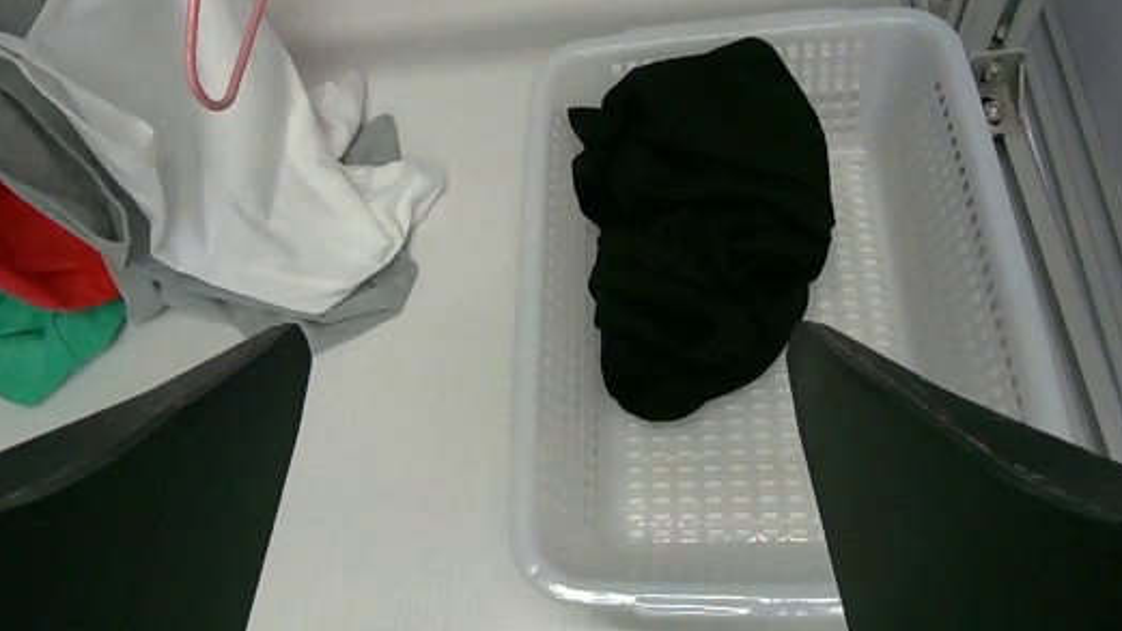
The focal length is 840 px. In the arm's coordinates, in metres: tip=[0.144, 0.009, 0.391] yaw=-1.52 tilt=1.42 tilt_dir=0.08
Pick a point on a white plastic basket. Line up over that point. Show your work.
White plastic basket: at (651, 517)
Spot straight below the gripper: (661, 593)
Error right in the image ≈ -0.009 m
Error up in the image ≈ 0.058 m
Image right, in the arm's axes = (cos(yaw), sin(yaw)) = (cos(-1.52), sin(-1.52)) = (0.051, -0.999)
Image up, in the arm's axes = (-sin(yaw), cos(yaw)) = (0.999, 0.051)
Move = error right × image right + error up × image up = -0.009 × (0.051, -0.999) + 0.058 × (0.999, 0.051) = (0.057, 0.012) m
New position = tip + move = (0.144, 0.009) + (0.057, 0.012) = (0.201, 0.021) m
Length of the move = √(0.057² + 0.012²) = 0.058 m
Lined up before moving (within 0.02 m)? 0.058 ≥ 0.02, so no
